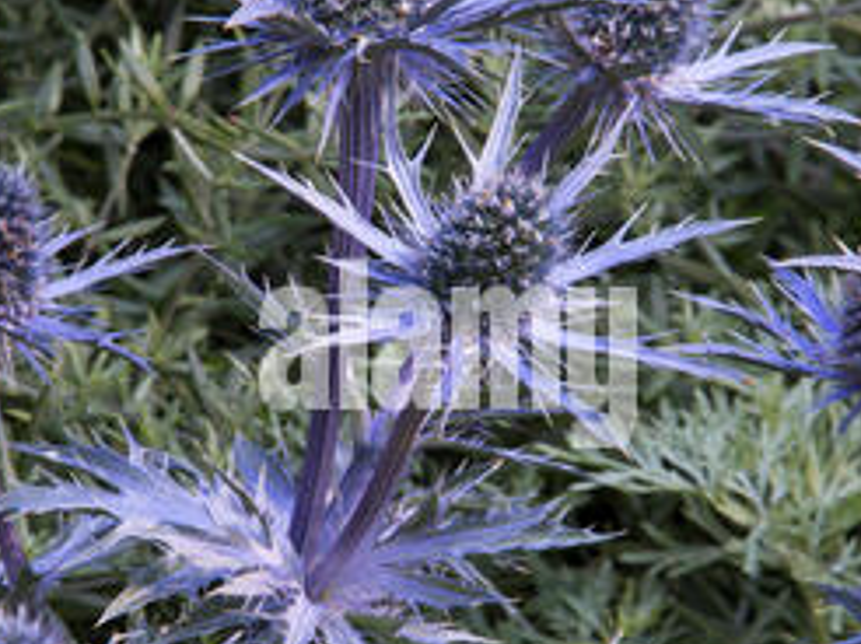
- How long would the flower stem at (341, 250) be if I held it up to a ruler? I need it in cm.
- 7.4 cm.
